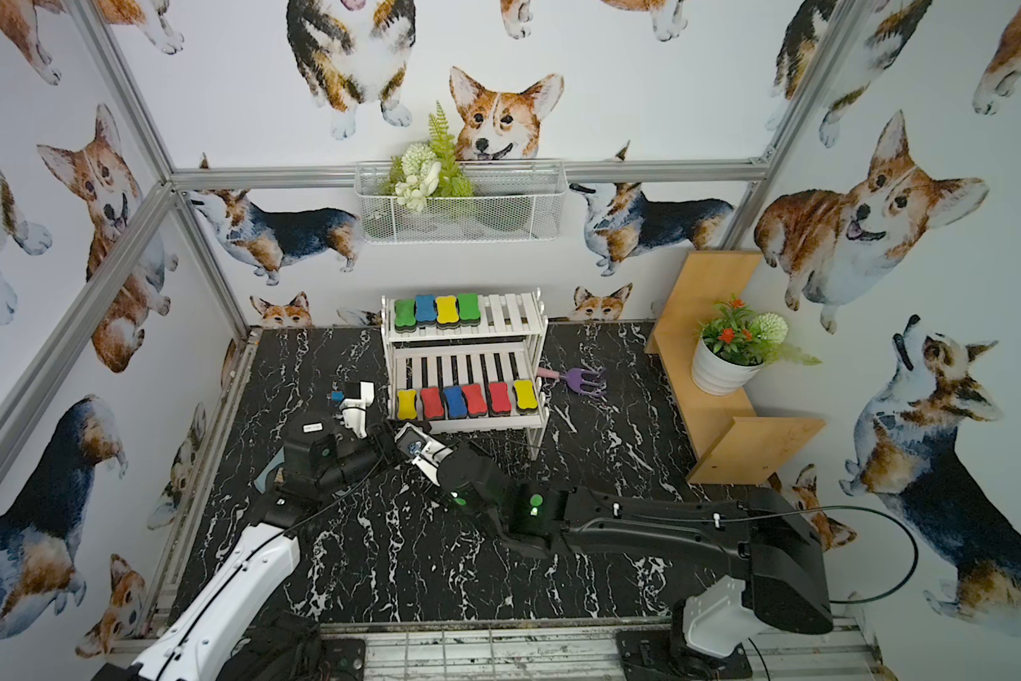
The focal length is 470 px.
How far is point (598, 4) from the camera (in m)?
0.760
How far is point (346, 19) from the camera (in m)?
0.768
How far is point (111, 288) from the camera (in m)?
0.744
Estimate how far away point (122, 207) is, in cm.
82.0
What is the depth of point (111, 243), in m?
0.788
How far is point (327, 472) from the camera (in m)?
0.640
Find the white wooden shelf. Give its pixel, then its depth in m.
(509, 333), 0.849 m
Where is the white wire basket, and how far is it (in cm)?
(505, 192), 95.5 cm
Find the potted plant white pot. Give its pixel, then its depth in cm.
(735, 342), 90.2 cm
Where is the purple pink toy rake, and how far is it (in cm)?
(577, 377), 113.1 cm
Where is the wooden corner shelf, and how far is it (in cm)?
(730, 444), 83.1 cm
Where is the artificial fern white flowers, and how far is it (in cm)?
(422, 173), 80.3 cm
